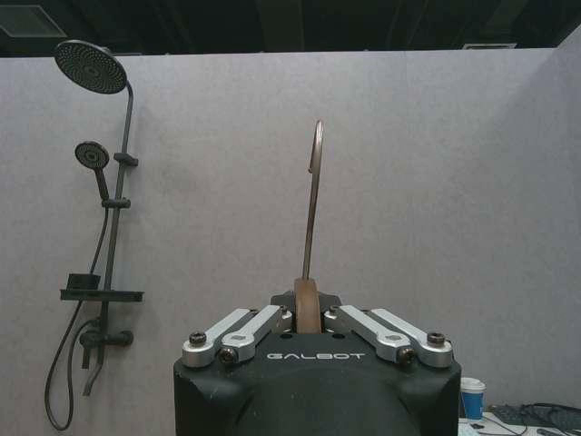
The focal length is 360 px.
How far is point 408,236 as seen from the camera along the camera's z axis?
1.394m

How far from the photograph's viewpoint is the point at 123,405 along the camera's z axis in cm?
133.6

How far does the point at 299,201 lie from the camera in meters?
1.447

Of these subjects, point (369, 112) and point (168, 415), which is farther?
point (369, 112)

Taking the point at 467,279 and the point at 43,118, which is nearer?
the point at 467,279

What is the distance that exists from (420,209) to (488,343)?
0.555 meters

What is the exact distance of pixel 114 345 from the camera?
1.356 meters

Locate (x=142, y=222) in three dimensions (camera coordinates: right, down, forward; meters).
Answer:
(-0.599, 0.011, 1.470)

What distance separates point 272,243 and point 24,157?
1173 mm

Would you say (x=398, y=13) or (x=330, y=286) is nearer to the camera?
(x=330, y=286)

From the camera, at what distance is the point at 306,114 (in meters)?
1.517

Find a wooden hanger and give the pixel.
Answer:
[308, 308]

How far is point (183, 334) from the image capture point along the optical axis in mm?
1371

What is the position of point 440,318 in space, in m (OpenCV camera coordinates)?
(0.580, 0.369, 1.329)

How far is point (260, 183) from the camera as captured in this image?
1.471m

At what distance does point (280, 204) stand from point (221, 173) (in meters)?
0.282

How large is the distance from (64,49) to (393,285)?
1.387m

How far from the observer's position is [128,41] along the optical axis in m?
3.878
